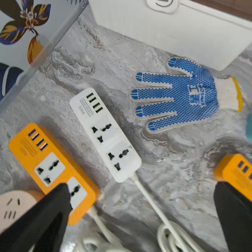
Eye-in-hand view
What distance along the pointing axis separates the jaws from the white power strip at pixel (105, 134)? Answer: 14.7 centimeters
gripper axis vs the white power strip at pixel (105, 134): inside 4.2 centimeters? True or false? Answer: False
